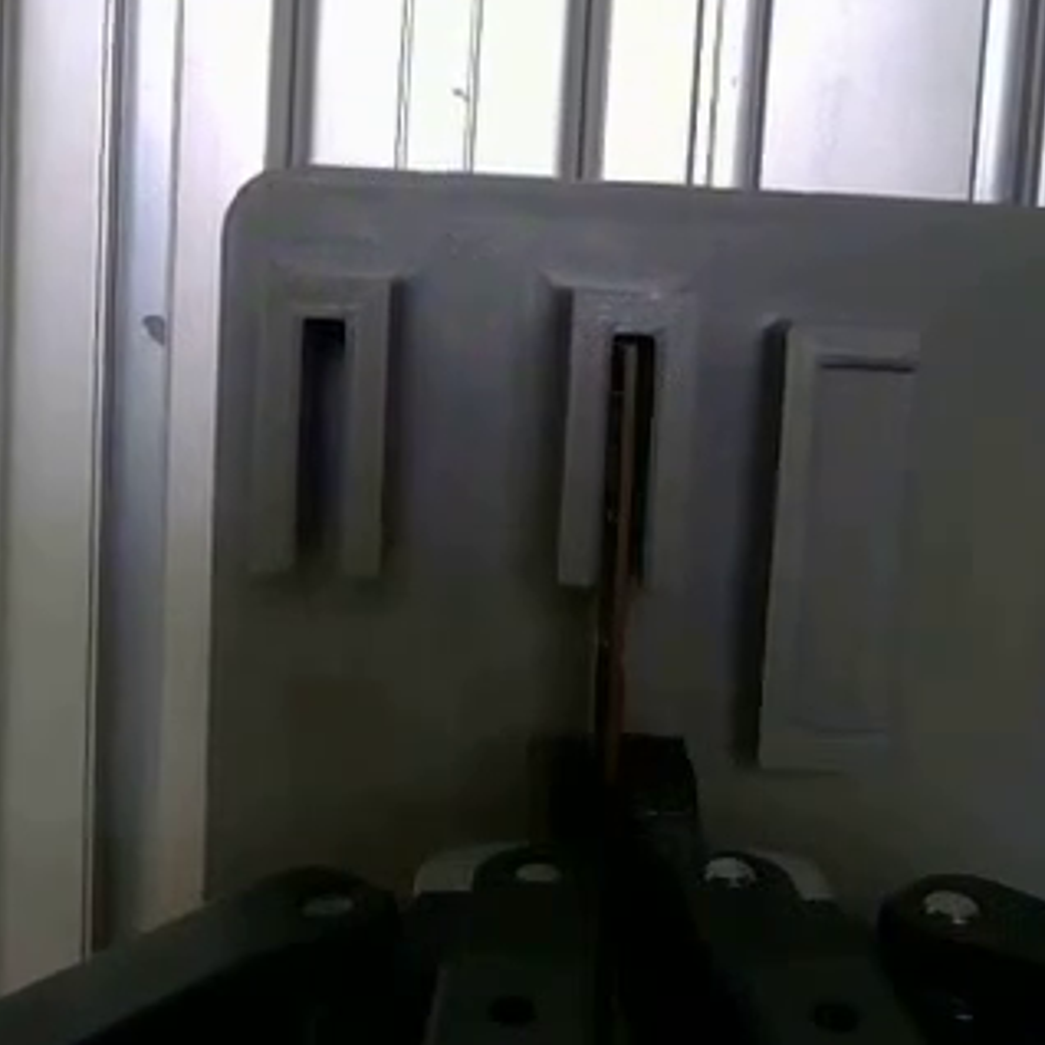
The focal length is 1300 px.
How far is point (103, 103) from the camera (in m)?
0.176
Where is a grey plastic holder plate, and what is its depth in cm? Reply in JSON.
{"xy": [1007, 599], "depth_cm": 17.6}
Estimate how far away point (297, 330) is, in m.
0.147
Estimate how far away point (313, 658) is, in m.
0.173
